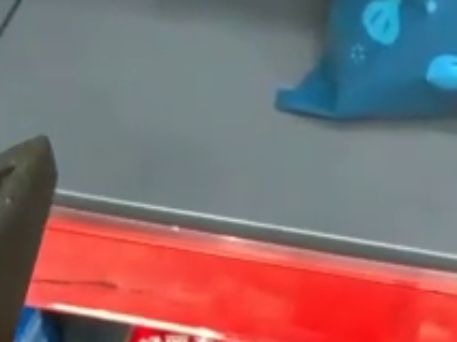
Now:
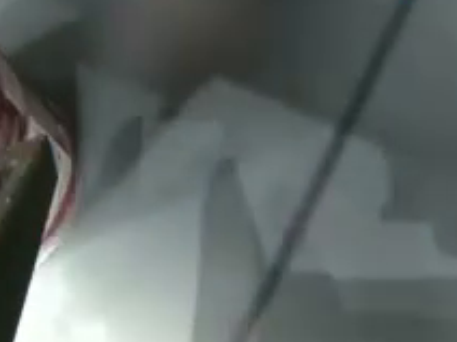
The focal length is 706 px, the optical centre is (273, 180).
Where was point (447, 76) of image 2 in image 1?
out of view
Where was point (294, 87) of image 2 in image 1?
out of view
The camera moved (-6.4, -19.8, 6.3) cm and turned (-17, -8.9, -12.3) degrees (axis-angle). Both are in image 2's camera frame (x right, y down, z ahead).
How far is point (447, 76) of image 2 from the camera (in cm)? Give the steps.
In image 1: out of view, so can't triangulate
Depth by eye ≈ 24.9 cm
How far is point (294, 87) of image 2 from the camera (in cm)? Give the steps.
In image 1: out of view, so can't triangulate
Depth by eye ≈ 24.9 cm
